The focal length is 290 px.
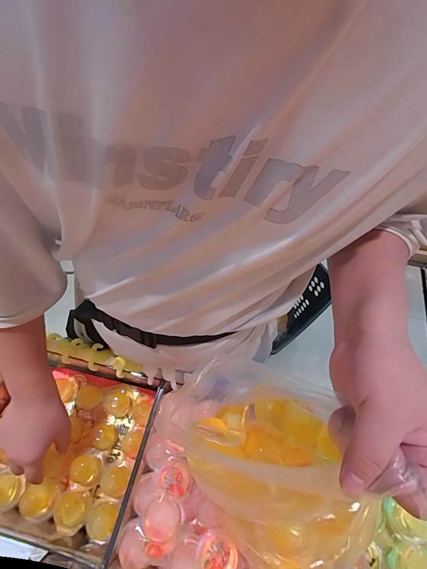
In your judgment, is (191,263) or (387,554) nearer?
(191,263)

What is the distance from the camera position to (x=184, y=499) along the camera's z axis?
0.395 meters

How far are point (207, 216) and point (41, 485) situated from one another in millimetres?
504

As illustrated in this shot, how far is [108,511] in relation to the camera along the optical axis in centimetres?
44.8

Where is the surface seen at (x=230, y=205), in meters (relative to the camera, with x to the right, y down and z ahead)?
(0.012, -0.057, 0.212)

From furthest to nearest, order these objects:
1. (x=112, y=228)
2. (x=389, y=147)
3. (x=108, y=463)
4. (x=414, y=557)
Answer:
(x=108, y=463) → (x=414, y=557) → (x=112, y=228) → (x=389, y=147)

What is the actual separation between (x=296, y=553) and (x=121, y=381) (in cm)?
42.1

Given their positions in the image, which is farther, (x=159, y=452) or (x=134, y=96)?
(x=159, y=452)

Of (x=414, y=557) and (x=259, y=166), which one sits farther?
(x=414, y=557)

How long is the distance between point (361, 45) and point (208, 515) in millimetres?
472

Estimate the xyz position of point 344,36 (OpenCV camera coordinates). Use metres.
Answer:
(0.063, -0.119, 0.141)

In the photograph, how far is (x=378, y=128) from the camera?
0.577 ft

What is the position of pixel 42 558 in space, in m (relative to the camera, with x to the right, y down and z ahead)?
(-0.227, 0.364, 0.389)

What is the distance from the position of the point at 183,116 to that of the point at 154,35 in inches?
1.44

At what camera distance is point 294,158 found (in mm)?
185

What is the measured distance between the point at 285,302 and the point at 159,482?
0.309m

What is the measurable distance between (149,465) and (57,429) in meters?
0.147

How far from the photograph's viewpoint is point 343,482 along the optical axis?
197 millimetres

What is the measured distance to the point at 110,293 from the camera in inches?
12.07

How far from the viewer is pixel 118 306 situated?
31.6 centimetres

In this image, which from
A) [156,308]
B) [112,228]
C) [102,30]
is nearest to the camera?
[102,30]

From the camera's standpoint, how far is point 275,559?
0.899 feet

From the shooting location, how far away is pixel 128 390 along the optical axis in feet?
1.896
